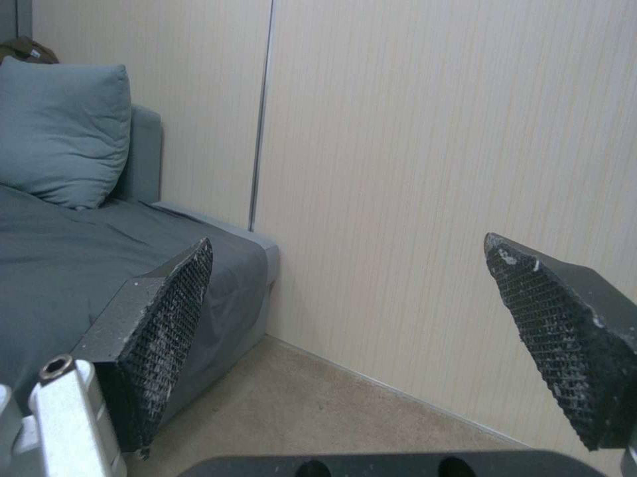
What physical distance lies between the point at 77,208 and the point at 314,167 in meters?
0.764

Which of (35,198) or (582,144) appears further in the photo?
(35,198)

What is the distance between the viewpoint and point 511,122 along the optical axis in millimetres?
874

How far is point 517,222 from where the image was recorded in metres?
0.898

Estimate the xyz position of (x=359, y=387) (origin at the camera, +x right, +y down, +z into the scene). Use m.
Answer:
(0.131, 0.368, 1.074)

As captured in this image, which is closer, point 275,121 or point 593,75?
point 593,75

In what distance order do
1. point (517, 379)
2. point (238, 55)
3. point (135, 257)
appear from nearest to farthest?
point (135, 257) < point (517, 379) < point (238, 55)

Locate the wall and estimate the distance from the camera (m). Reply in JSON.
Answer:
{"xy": [431, 166], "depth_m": 0.960}

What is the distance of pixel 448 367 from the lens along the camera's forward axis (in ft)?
3.343

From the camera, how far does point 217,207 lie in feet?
4.097

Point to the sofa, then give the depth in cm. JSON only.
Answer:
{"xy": [59, 264], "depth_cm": 66.5}

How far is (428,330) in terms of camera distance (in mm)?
1024

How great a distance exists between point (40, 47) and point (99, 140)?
738mm

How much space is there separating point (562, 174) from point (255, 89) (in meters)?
0.948

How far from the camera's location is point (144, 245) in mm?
857

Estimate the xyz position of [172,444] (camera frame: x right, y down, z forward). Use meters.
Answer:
(-0.340, 0.357, 0.745)

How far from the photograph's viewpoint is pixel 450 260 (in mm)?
975

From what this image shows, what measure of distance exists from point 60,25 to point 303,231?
1337mm

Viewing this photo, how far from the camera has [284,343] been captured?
1.206 metres
